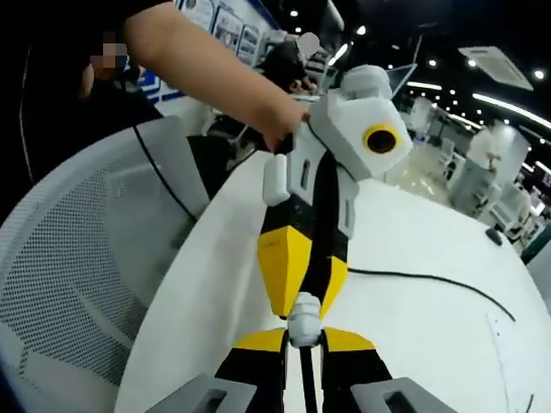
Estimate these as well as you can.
Point <259, 174> is at a depth of 50.0 cm.
Point <367, 348> is at a depth of 7.2 cm.
Point <130, 264> is at a depth of 21.0 cm.
Point <269, 241> is at a depth of 12.9 cm.
Point <463, 297> is at a depth of 26.7 cm.
Point <356, 98> is at a depth of 14.8 cm.
